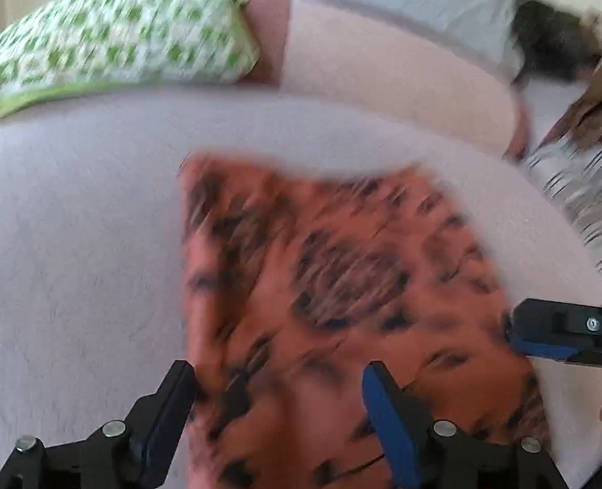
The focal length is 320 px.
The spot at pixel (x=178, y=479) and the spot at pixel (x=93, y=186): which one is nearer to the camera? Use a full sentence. Of the spot at pixel (x=178, y=479) and the spot at pixel (x=93, y=186), the shallower in depth is the spot at pixel (x=178, y=479).
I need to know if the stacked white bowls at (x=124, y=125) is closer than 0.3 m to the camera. No stacked white bowls in view, so I can't say.
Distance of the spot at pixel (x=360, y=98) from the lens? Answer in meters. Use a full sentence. The spot at pixel (x=360, y=98) is at a depth of 0.494 m.
